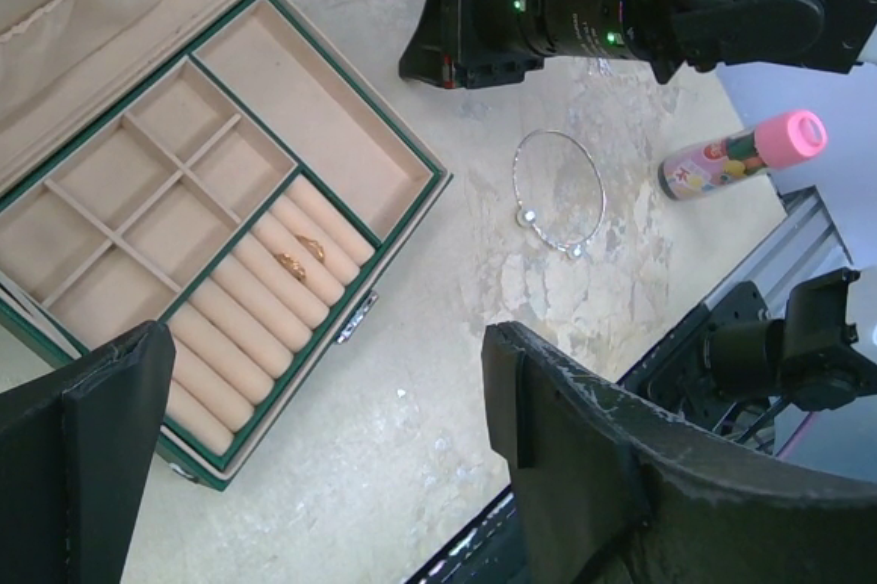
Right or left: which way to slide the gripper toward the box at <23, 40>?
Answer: Left.
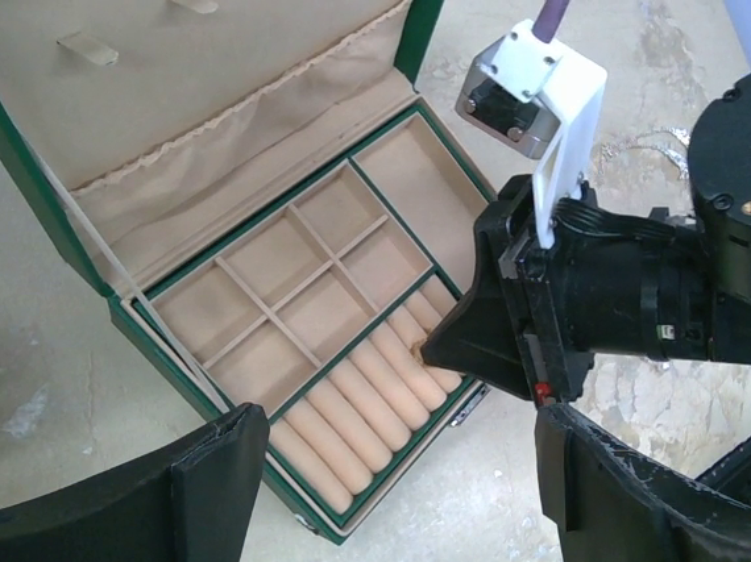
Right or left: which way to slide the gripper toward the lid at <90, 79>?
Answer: Left.
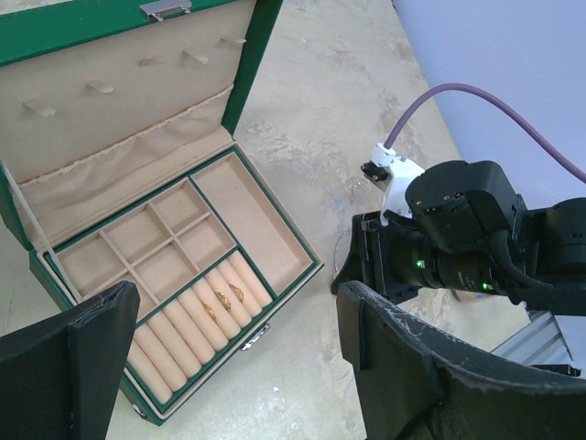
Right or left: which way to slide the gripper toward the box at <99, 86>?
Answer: Left.
